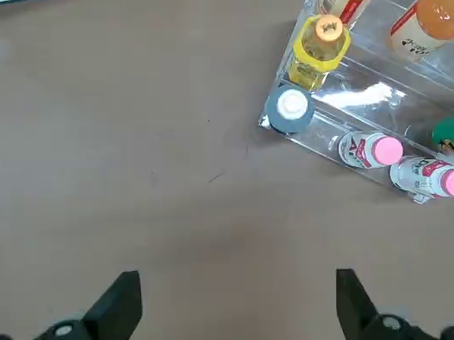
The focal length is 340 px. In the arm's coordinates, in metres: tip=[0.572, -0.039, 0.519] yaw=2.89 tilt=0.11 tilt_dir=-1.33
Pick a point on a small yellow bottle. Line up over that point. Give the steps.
Small yellow bottle: pixel (323, 41)
Going straight down, the gripper lands at: (270, 177)
Offset right in the picture ≈ 0.065 m
Offset up in the picture ≈ 0.170 m
Picture right, in the arm's axes = (cos(yaw), sin(yaw)) = (cos(2.89), sin(2.89)) = (-0.969, 0.249)
Picture up, in the arm's axes = (-sin(yaw), cos(yaw)) = (-0.249, -0.969)
Move = offset right × picture right + offset up × picture up = 0.065 × (-0.969, 0.249) + 0.170 × (-0.249, -0.969) = (-0.105, -0.149) m
Target = tip + move = (0.572, -0.039) + (-0.105, -0.149) = (0.467, -0.188) m
Length of the move = √((-0.105)² + (-0.149)²) = 0.182 m
Lined up already (within 0.02 m)? 0.182 ≥ 0.02, so no
